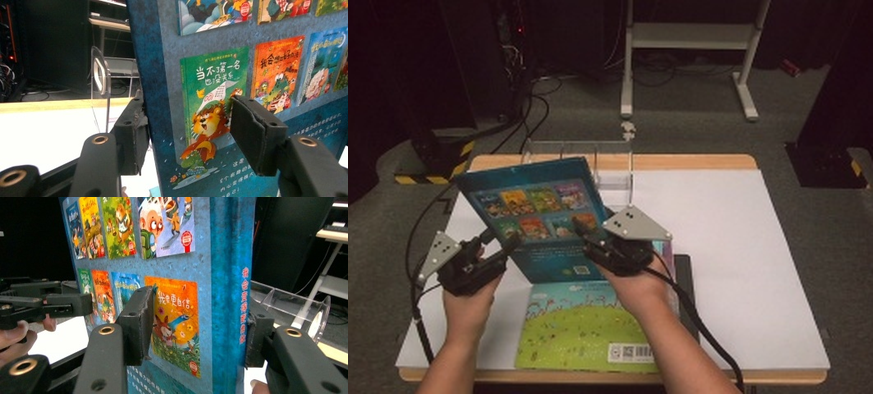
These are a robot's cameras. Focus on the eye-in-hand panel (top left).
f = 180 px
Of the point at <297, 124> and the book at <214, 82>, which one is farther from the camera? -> point at <297, 124>
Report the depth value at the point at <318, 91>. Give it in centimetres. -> 15.1
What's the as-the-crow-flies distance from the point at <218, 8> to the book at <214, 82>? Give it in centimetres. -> 3.5
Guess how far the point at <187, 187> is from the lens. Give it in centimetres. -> 11.4
